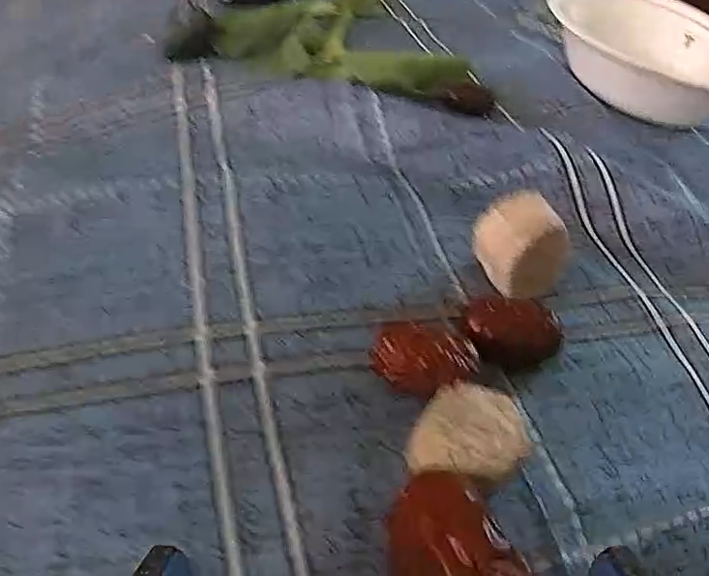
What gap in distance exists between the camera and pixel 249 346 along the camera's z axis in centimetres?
16.9

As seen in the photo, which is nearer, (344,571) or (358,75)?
(344,571)

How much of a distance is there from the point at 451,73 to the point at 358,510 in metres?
0.25

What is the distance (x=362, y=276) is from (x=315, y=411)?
0.184 feet

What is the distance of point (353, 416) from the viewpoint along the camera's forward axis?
0.507 ft

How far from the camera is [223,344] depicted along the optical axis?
0.17 m

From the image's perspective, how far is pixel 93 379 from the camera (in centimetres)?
15.5

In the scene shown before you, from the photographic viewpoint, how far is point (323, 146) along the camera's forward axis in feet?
0.81

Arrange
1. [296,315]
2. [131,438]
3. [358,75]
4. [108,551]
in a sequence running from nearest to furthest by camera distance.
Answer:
[108,551], [131,438], [296,315], [358,75]

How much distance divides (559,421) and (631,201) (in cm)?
11.9

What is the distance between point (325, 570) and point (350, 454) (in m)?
0.03

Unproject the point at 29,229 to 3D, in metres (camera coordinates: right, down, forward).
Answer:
(-0.119, -0.025, 0.195)

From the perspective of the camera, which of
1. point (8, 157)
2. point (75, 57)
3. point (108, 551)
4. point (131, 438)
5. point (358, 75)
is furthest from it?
point (75, 57)

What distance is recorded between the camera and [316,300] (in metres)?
0.18

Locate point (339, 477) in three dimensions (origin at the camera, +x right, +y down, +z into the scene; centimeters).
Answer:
(-0.4, 4.6, 14.1)

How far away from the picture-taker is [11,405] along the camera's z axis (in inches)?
5.74

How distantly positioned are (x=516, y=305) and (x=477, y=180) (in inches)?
3.36

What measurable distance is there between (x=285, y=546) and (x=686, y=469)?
11.6cm

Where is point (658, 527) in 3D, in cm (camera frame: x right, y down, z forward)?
(8.1, 6.1, 13.4)

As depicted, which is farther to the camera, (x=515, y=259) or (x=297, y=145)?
(x=297, y=145)

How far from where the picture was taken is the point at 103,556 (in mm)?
118

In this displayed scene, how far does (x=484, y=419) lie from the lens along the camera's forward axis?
0.453 ft

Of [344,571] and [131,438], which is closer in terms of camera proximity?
[344,571]
